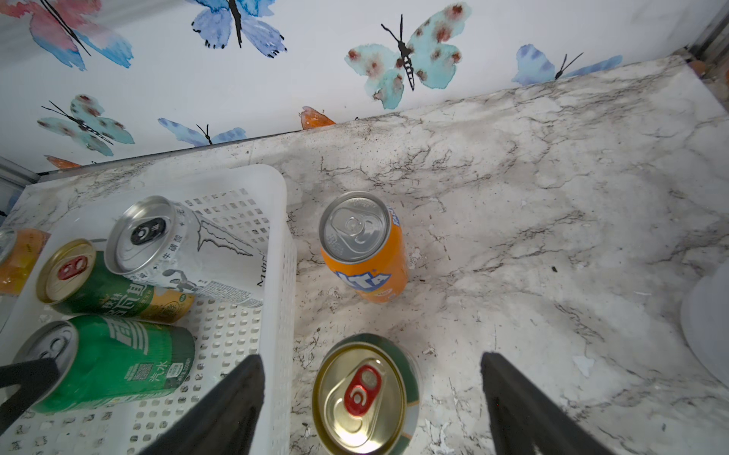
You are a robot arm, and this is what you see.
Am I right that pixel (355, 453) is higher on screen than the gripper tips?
No.
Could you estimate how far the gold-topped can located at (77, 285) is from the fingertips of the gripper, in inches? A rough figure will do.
About 10 inches.
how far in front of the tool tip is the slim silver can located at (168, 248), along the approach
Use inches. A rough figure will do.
About 3 inches.
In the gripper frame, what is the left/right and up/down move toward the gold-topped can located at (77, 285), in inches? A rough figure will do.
Left by 9 inches, down by 2 inches.
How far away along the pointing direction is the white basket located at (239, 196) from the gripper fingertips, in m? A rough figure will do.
About 0.18 meters.
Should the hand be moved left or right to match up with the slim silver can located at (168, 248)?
Left.
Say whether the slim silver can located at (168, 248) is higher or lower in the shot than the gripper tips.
Higher.
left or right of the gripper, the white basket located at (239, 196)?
Left.
